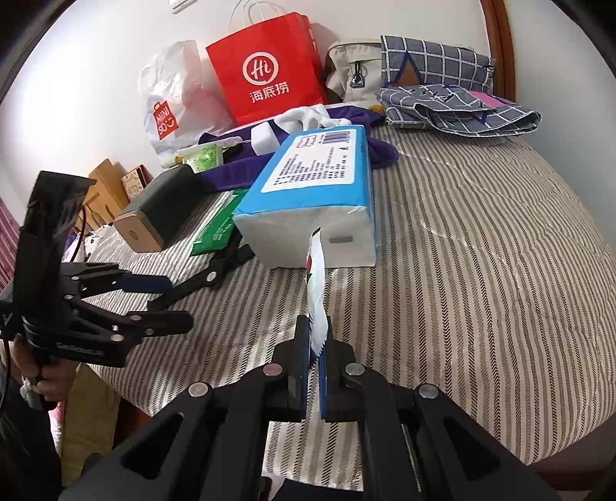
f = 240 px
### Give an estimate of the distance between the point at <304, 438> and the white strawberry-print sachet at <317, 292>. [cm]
It's about 8 cm.

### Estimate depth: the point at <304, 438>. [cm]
Around 11 cm.

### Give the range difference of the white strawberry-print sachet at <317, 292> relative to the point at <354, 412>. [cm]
Around 4 cm deeper.

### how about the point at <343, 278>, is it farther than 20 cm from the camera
no

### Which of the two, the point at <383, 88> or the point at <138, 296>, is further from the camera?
The point at <383, 88> is the farther one.

